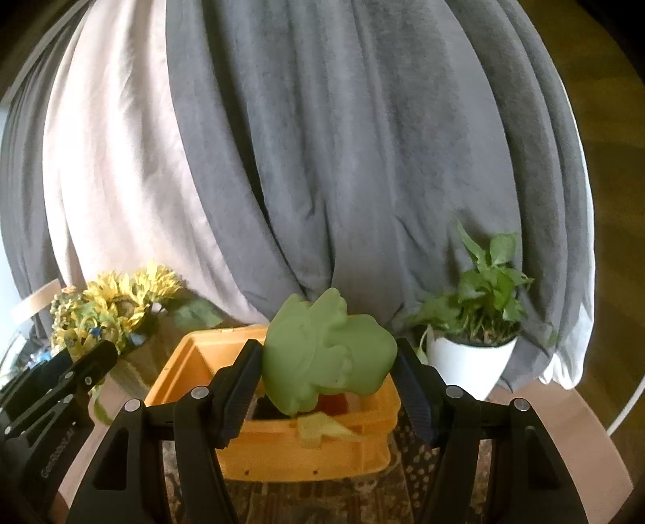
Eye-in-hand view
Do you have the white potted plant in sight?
Yep.

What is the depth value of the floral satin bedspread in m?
Not in frame.

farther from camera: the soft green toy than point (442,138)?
Nope.

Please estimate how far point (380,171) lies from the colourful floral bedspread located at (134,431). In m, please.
Not in the image.

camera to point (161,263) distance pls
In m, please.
0.386 m.

